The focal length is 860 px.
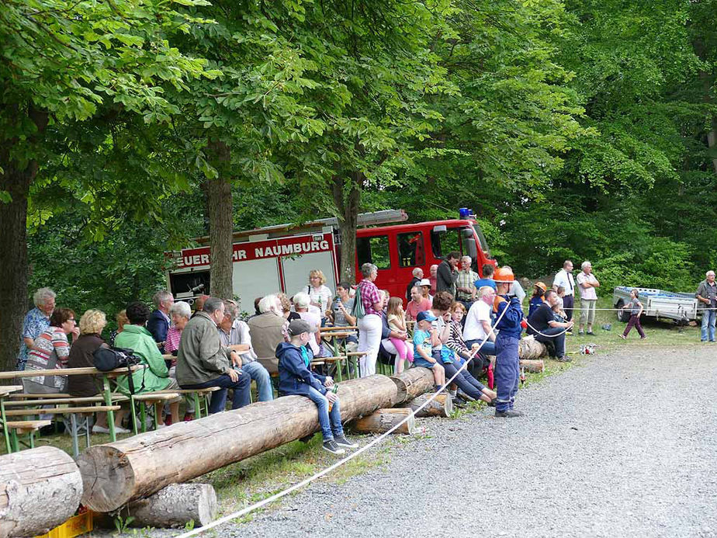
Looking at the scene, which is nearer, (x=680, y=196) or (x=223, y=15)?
(x=223, y=15)

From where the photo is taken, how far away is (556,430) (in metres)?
9.42

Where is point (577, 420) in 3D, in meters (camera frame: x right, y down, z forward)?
(2.55, 1.76, 10.03)

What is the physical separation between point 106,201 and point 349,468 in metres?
6.30

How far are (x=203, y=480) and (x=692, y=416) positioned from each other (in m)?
5.84

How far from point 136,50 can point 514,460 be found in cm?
531

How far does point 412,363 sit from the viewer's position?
11891mm

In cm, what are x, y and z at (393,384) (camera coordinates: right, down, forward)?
(42, 137, 1020)

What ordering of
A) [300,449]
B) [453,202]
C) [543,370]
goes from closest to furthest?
[300,449]
[543,370]
[453,202]

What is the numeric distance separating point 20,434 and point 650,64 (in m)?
23.2

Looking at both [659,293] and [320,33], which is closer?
[320,33]

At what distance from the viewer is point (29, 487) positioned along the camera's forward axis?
17.1ft

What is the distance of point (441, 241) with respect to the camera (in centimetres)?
2167

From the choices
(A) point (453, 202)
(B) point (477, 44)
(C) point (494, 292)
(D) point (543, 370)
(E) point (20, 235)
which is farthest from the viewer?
(A) point (453, 202)

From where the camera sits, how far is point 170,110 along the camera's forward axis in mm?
9211

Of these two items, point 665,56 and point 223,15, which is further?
point 665,56

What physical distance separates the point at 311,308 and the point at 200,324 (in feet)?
11.8

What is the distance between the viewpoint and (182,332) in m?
8.57

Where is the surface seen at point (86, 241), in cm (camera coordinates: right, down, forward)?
(-403, -41, 1278)

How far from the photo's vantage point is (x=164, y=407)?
33.2 feet

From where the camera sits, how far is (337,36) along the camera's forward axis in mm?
12828

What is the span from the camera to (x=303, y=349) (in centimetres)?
866

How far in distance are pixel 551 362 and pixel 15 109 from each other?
1086 cm
